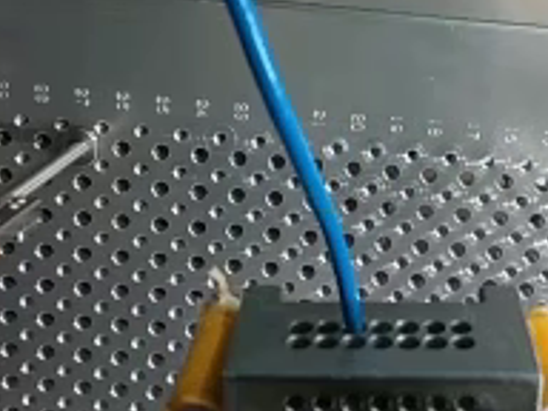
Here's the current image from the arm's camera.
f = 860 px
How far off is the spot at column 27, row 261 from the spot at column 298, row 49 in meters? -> 0.186
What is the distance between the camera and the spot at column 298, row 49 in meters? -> 0.431
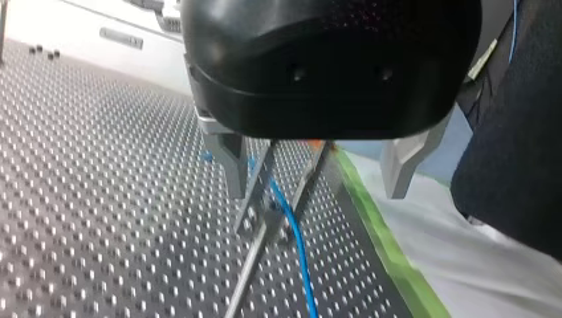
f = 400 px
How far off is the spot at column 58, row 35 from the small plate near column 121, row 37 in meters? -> 0.149
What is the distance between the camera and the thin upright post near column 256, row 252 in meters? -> 0.214
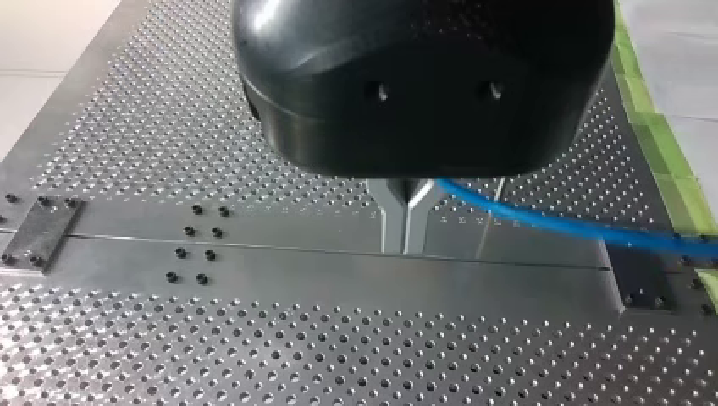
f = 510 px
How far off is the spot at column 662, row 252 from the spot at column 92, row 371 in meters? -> 0.574
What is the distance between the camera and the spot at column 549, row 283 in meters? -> 0.524
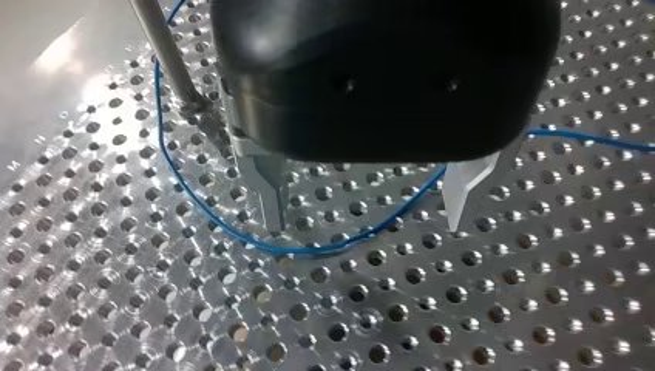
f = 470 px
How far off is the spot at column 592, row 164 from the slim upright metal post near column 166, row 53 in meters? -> 0.227
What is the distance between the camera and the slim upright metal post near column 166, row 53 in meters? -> 0.239
